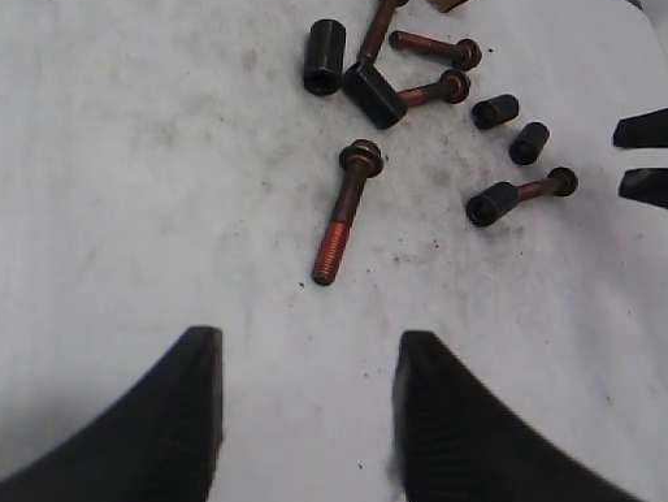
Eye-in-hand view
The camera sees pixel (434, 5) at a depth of 41 cm.
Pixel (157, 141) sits 22 cm from the camera.
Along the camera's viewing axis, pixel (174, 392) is 9 cm out.
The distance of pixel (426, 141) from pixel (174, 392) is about 28 cm.
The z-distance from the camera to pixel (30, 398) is 17 cm.
